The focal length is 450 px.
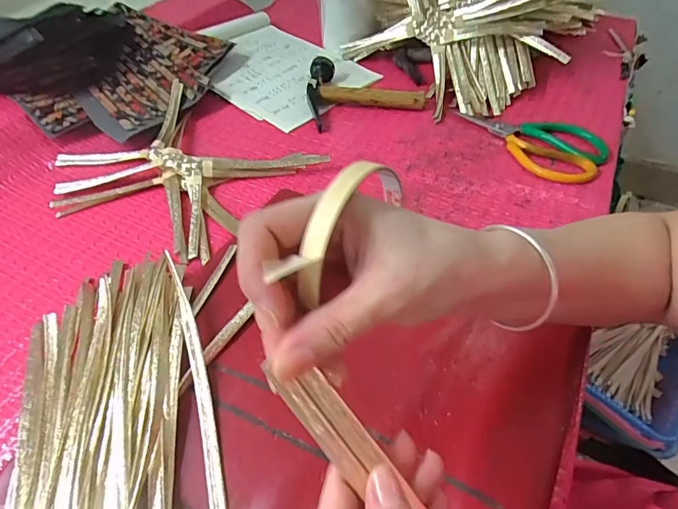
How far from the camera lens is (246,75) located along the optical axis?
2.176 feet

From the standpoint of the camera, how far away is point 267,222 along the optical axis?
170 mm

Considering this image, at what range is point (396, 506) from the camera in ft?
0.549

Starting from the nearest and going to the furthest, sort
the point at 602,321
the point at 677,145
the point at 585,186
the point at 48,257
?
the point at 602,321, the point at 48,257, the point at 585,186, the point at 677,145

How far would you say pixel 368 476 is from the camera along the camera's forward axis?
178mm

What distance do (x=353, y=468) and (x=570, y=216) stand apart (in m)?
0.390

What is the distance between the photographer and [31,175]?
52.6cm

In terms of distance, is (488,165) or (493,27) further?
(493,27)

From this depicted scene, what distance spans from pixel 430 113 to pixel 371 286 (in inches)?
18.81

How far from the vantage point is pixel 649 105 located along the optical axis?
136.9cm

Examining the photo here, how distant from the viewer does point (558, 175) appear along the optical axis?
19.62 inches

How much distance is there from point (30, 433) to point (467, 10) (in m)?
0.650

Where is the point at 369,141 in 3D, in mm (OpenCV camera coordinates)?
(37, -139, 557)

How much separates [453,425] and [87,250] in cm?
37.6

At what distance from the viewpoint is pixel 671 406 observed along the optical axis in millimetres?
912

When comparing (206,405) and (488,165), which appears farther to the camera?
(488,165)

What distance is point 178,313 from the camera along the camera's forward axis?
1.155ft

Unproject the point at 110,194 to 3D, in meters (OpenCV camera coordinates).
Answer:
(-0.248, -0.065, 0.491)

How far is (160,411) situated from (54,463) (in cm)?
6.4

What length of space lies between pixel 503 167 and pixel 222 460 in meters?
0.415

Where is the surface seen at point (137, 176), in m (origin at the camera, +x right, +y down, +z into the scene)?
(-0.224, -0.087, 0.505)

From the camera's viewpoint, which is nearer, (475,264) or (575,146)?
(475,264)

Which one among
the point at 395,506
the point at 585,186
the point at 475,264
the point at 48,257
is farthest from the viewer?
the point at 585,186
